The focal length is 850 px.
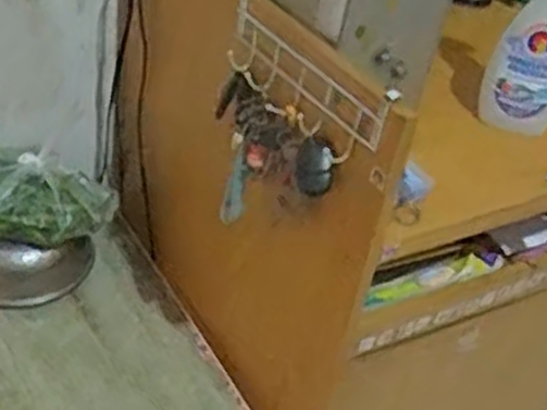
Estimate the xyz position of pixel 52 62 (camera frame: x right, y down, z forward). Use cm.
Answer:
(-31.9, -20.6, 121.9)

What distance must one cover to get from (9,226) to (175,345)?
0.278 metres

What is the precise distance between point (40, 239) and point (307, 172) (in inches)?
18.02

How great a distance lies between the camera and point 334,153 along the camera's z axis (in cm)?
84.9

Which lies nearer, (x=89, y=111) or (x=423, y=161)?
(x=423, y=161)

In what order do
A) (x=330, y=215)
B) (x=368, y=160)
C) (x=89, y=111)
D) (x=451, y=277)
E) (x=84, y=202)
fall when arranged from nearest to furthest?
1. (x=368, y=160)
2. (x=330, y=215)
3. (x=451, y=277)
4. (x=84, y=202)
5. (x=89, y=111)

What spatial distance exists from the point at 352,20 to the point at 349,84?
0.088 metres

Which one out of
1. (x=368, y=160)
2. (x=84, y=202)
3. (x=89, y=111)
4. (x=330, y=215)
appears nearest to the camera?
(x=368, y=160)

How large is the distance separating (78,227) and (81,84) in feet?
0.792

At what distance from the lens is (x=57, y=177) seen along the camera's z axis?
1149 mm

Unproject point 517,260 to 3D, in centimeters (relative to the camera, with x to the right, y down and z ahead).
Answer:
(29.4, 6.7, 105.8)

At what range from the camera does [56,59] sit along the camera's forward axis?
122.0 cm

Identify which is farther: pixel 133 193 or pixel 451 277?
pixel 133 193

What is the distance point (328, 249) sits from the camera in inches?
35.63

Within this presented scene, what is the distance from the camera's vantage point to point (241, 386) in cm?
114.0

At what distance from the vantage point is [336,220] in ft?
2.873

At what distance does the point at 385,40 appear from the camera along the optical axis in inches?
34.38

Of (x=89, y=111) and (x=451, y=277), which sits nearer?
(x=451, y=277)

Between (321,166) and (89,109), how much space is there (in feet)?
1.816

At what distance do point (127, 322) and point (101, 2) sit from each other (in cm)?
45.4

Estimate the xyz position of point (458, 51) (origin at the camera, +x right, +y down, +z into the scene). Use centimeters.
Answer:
(28.3, -23.5, 134.0)

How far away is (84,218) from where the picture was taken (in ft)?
3.725

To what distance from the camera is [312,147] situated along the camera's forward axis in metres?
0.838
